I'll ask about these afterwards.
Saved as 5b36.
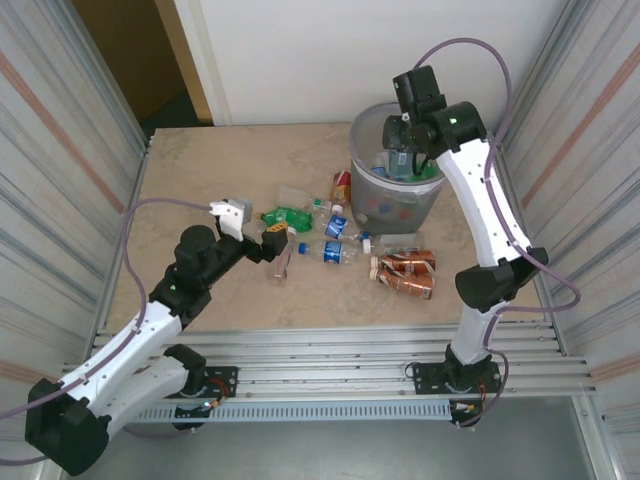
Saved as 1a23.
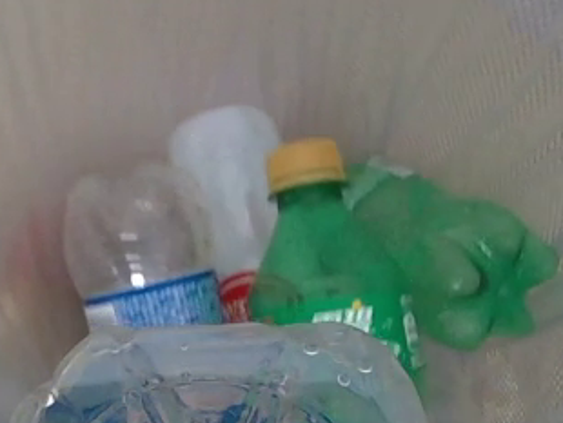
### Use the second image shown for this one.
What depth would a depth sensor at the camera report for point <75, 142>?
approximately 26.0 cm

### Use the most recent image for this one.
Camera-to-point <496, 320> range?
approximately 28.9 cm

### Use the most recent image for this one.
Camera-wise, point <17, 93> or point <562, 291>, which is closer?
point <17, 93>

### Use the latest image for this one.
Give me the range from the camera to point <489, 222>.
approximately 28.6 cm

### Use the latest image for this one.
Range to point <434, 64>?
approximately 27.1 cm

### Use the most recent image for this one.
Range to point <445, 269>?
approximately 28.5 cm

